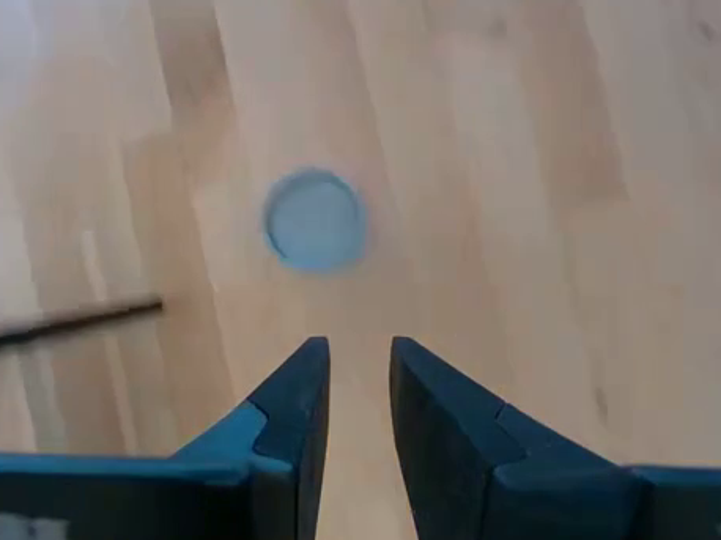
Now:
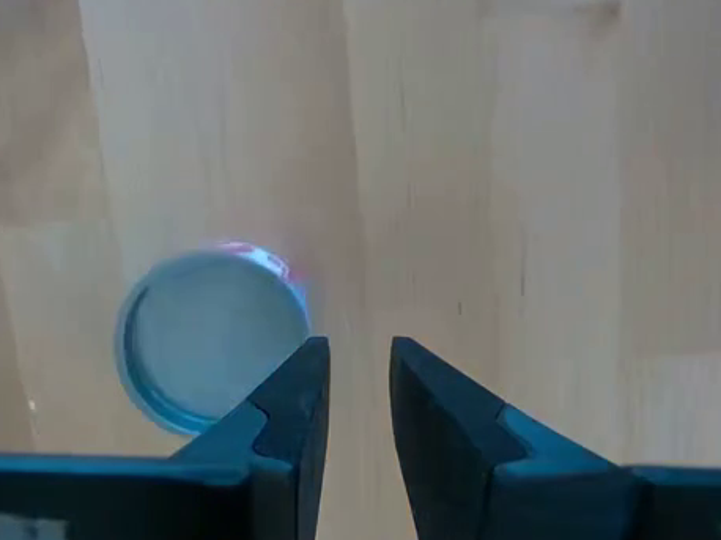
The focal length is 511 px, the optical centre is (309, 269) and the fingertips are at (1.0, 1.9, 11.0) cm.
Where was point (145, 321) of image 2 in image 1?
[277, 218]
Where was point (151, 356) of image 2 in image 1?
[281, 236]
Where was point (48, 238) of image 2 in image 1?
[219, 189]
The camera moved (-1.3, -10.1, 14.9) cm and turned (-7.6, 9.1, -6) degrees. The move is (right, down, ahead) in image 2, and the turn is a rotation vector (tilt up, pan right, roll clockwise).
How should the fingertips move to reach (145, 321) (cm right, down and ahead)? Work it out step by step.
In image 1: (277, 218)
Lens distortion: small
With the camera's turn undone = (277, 218) rotated by (7.6, -9.1, 6) degrees = (202, 139)
Disparity in y = 139 - 321 = -182 px
Pixels from centre = 139 - 269 = -130 px
Depth = (focal length * move down - pixels from centre * move ahead) / disparity = (511 * (-10.1) - (-130) * 14.9) / (-182) = (-5161.1 - (-1937)) / (-182) = -3224.1 / (-182) = 17.7 cm
Right of the camera = (x - centre x) * depth / focal length = (145 - 309) * 17.7 / 511 = -5.7 cm
Down from the camera = (y - centre y) * depth / focal length = (321 - 269) * 17.7 / 511 = 1.8 cm
From the fingertips = (right, down, depth) - fingertips = (-5.7, 1.8, 17.7) - (1.0, 1.9, 11.0) = (-6.7, -0.1, 6.7) cm
Between the fingers? no
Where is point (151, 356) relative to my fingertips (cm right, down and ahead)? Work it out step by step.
In image 1: (281, 236)
Lens distortion: small
With the camera's turn undone = (281, 236) rotated by (7.6, -9.1, 6) degrees = (204, 158)
Disparity in y = 158 - 356 = -198 px
Pixels from centre = 158 - 269 = -111 px
Depth = (focal length * move down - pixels from centre * move ahead) / disparity = (511 * (-10.1) - (-111) * 14.9) / (-198) = (-5161.1 - (-1653.9)) / (-198) = -3507.2 / (-198) = 17.7 cm
Right of the camera = (x - centre x) * depth / focal length = (151 - 309) * 17.7 / 511 = -5.5 cm
Down from the camera = (y - centre y) * depth / focal length = (356 - 269) * 17.7 / 511 = 3.0 cm
From the fingertips = (right, down, depth) - fingertips = (-5.5, 3.0, 17.7) - (1.0, 1.9, 11.0) = (-6.5, 1.1, 6.7) cm
Between the fingers? no
